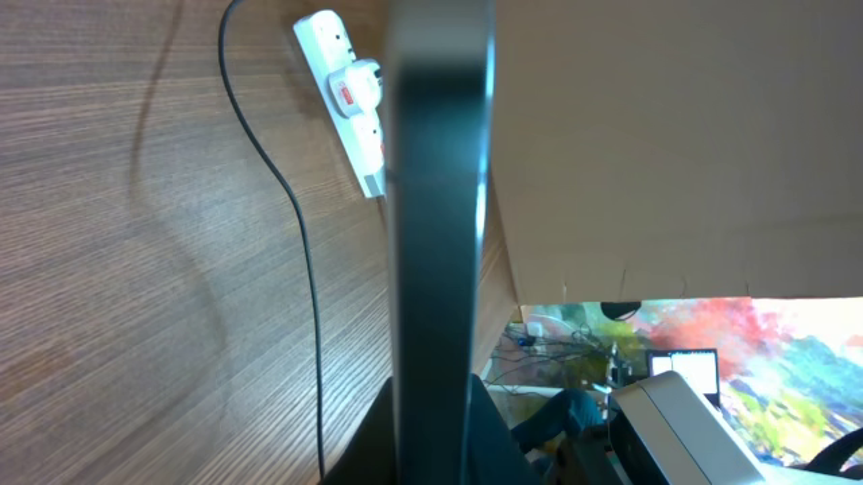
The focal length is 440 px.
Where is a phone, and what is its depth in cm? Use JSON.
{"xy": [438, 201], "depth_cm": 4.7}
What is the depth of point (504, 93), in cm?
81.9
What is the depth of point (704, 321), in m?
2.194
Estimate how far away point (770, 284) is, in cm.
76.2
